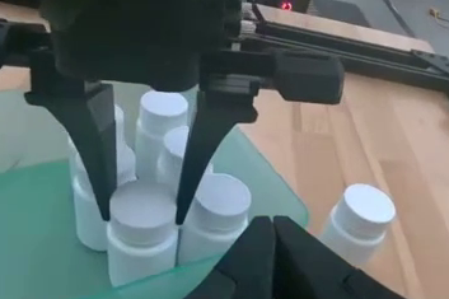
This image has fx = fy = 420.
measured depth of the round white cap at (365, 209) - 0.274 m.
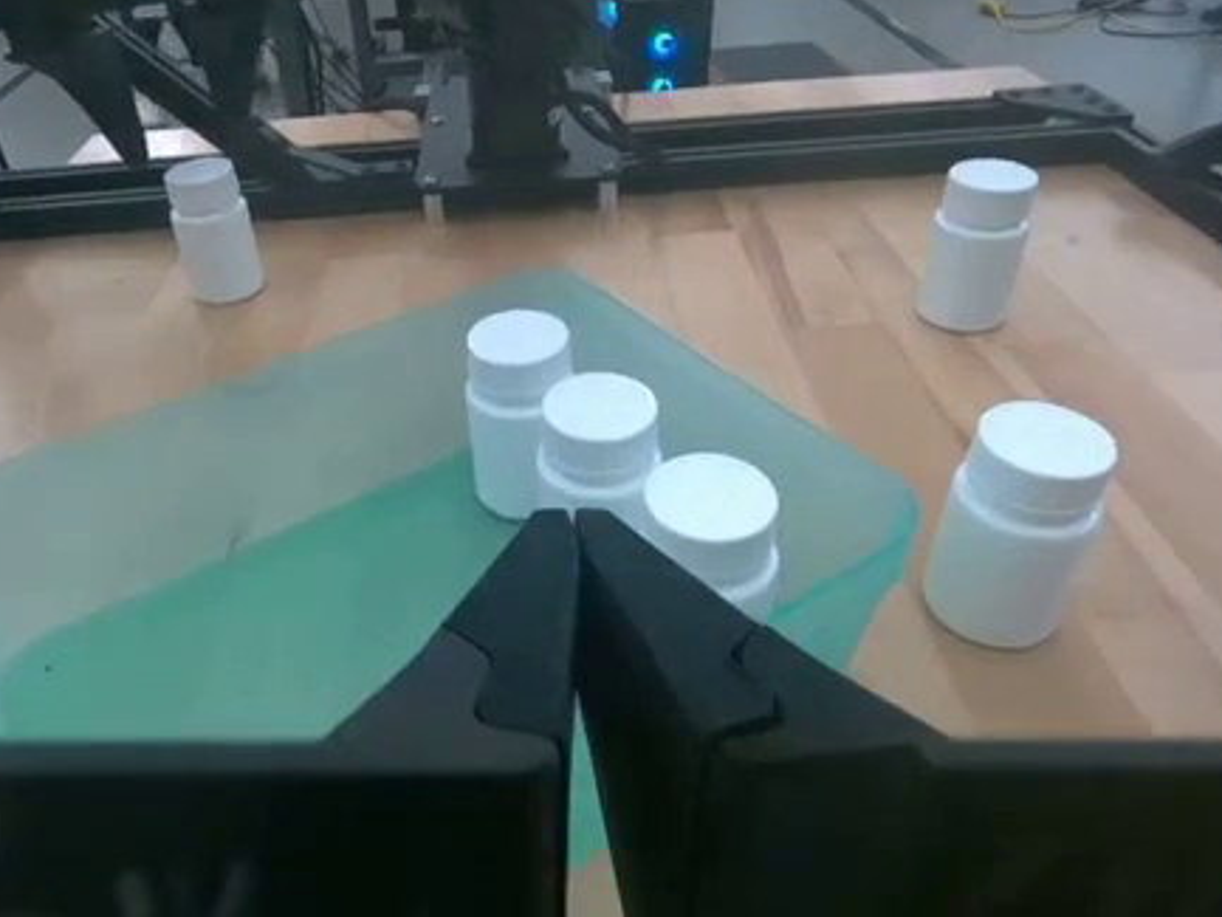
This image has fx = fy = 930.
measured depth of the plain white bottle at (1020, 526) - 0.262 m.
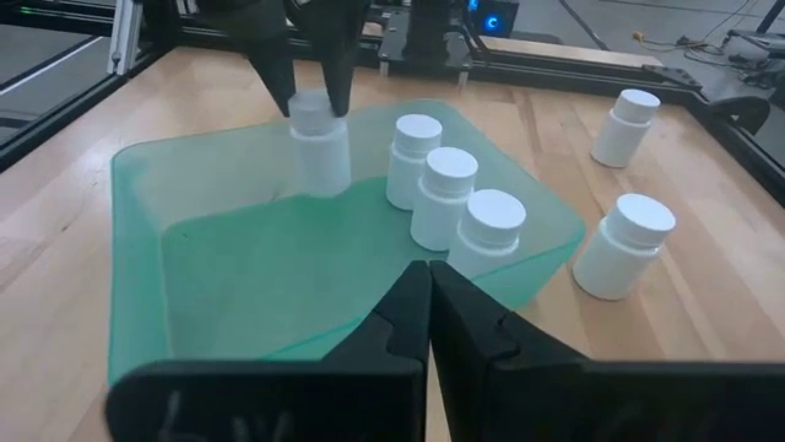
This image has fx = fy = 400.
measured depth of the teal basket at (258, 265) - 0.283 m.
